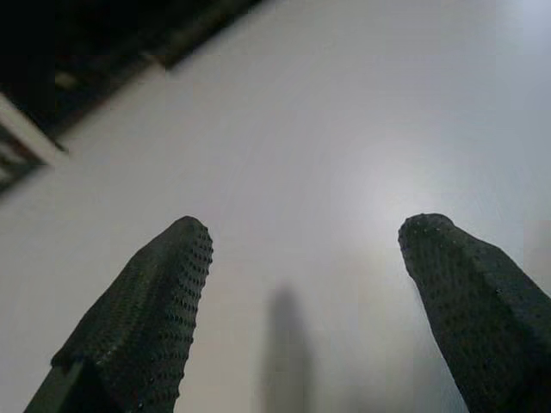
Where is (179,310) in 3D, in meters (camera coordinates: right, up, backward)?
(-0.022, -0.023, -0.077)

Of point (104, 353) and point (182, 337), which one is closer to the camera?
point (104, 353)

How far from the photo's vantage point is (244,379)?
150 millimetres

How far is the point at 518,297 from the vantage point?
0.062m

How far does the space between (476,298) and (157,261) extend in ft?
0.209

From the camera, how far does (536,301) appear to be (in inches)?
2.39

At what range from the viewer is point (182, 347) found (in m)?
0.079

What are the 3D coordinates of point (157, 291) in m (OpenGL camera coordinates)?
(-0.023, -0.016, -0.067)

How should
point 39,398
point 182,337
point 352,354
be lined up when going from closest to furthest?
point 39,398
point 182,337
point 352,354

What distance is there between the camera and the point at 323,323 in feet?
0.507

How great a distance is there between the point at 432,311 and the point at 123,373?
68 millimetres

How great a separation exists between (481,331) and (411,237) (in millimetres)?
34

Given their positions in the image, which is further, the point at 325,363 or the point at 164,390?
the point at 325,363

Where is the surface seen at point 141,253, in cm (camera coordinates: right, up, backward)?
(-3.0, -1.1, -7.9)

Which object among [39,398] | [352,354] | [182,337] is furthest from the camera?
[352,354]

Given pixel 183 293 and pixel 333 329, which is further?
pixel 333 329

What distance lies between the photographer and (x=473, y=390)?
0.223 feet

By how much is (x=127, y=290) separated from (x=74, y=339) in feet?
0.037

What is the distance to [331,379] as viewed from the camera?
5.31 inches

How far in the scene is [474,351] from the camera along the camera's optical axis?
0.226 feet

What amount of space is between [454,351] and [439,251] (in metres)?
0.022

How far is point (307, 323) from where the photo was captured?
0.520 ft

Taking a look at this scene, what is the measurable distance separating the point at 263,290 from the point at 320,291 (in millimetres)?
32
